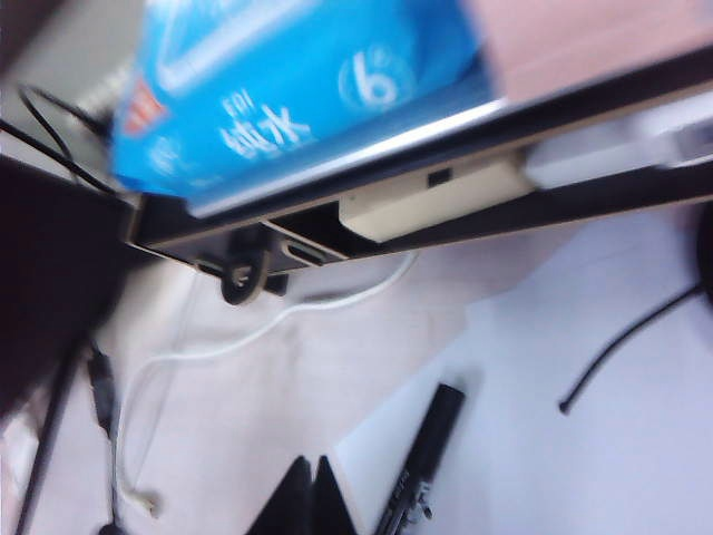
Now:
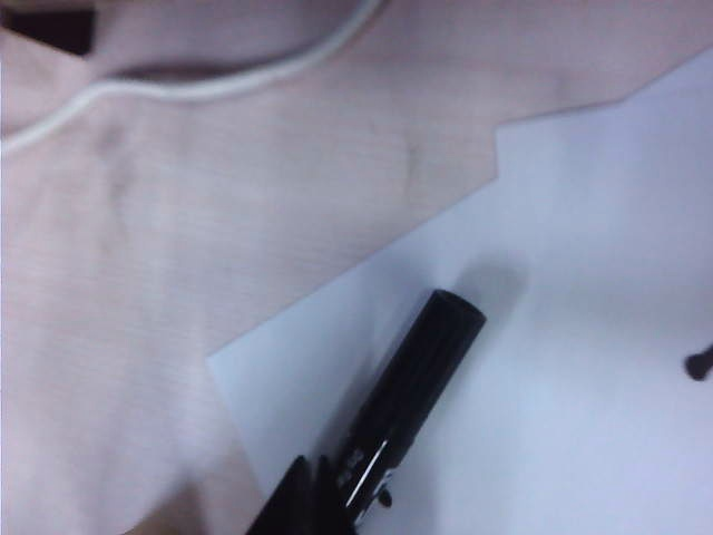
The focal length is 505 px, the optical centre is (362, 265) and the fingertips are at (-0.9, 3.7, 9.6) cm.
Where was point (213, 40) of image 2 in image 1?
[340, 281]
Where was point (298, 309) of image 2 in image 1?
[380, 409]
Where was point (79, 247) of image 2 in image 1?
[271, 393]
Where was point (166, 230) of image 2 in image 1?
[316, 376]
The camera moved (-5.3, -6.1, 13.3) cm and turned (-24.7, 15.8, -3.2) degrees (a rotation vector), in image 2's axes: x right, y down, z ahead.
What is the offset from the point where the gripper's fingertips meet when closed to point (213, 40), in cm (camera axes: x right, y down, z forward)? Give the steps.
In image 1: (340, 281)
Lens distortion: small, but the shift is too small to rely on once the turn is undone
Depth by eye ~ 16.7 cm
Right of the camera = (x - centre x) * depth / focal length = (213 - 362) * 16.7 / 505 = -4.9 cm
Down from the camera = (y - centre y) * depth / focal length = (40 - 265) * 16.7 / 505 = -7.4 cm
Offset = (right, down, depth) - fingertips = (-4.9, -7.4, 16.7) - (-0.9, 3.7, 9.6) = (-4.0, -11.1, 7.1) cm
Between the fingers? no
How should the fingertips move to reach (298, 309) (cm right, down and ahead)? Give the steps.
In image 1: (380, 409)
Lens distortion: small
Corrected for the turn = (380, 409) rotated by (24.7, -15.8, 3.2) degrees = (236, 183)
Disparity in y = 183 - 309 = -126 px
Pixels from centre = 183 - 265 = -82 px
Depth = (focal length * move down - pixels from centre * move ahead) / disparity = (505 * (-6.1) - (-82) * 13.3) / (-126) = (-3080.5 - (-1090.6)) / (-126) = -1989.9 / (-126) = 15.8 cm
Right of the camera = (x - centre x) * depth / focal length = (298 - 362) * 15.8 / 505 = -2.0 cm
Down from the camera = (y - centre y) * depth / focal length = (309 - 265) * 15.8 / 505 = 1.4 cm
Offset = (right, down, depth) - fingertips = (-2.0, 1.4, 15.8) - (-0.9, 3.7, 9.6) = (-1.1, -2.3, 6.2) cm
Between the fingers? no
